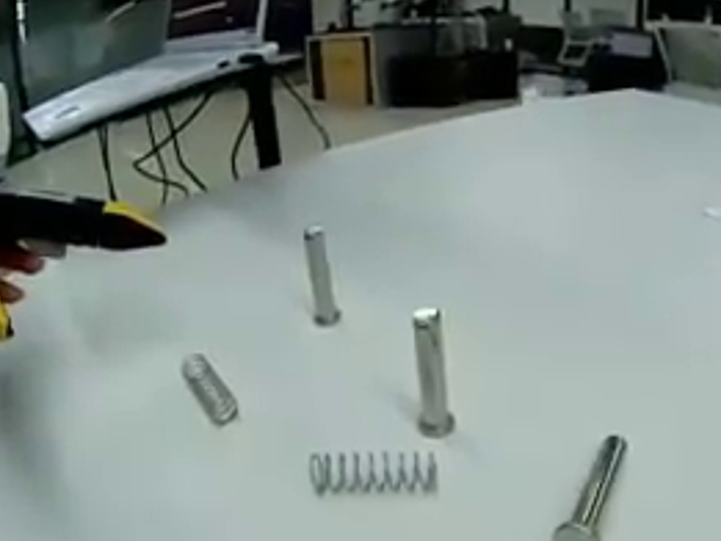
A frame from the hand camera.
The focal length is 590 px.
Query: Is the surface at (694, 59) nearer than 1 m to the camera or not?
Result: no
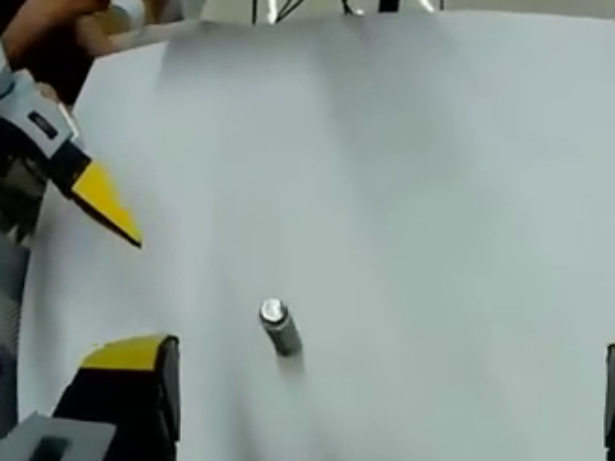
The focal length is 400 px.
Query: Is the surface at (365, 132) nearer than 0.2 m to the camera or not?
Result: no
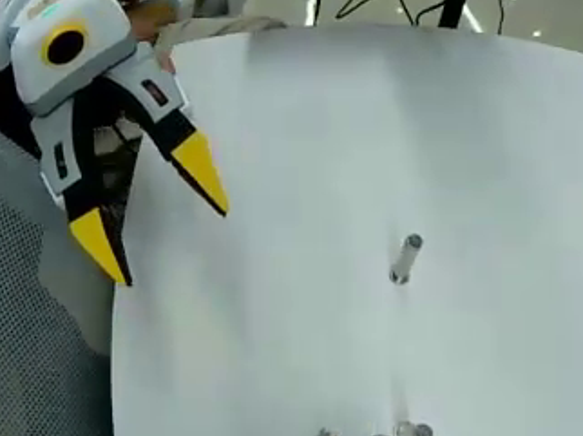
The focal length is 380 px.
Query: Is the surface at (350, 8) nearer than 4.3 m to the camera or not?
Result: yes
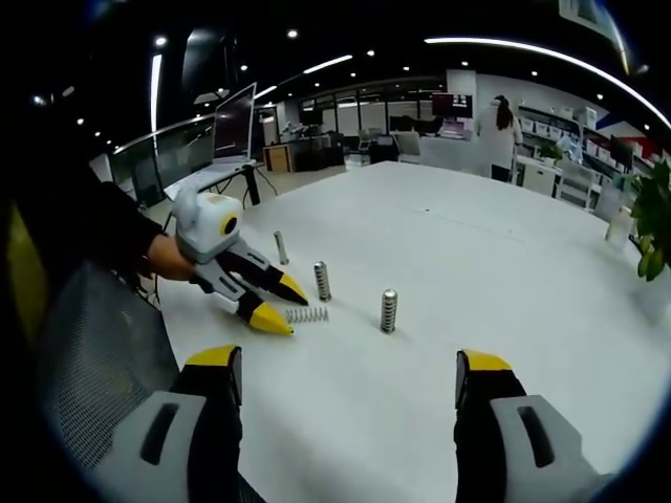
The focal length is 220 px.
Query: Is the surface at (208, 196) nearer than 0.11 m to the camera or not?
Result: no
